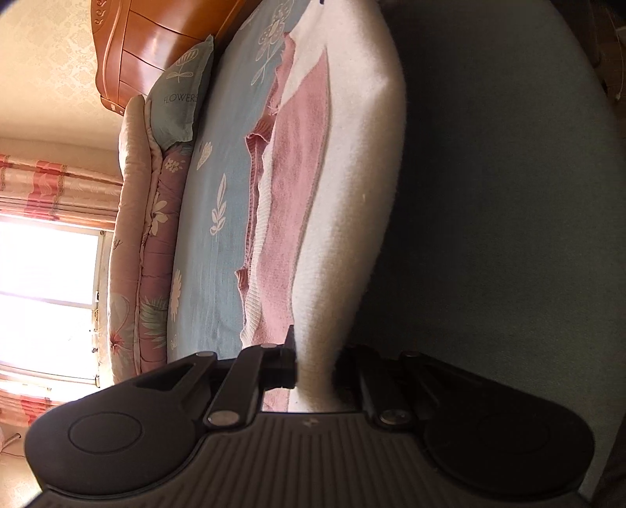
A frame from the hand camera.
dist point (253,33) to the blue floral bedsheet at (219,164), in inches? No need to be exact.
16
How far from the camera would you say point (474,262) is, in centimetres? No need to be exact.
13
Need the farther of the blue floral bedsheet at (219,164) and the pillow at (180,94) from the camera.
pillow
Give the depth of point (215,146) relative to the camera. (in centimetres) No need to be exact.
60
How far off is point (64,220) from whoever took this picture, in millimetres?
1651
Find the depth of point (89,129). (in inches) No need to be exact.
63
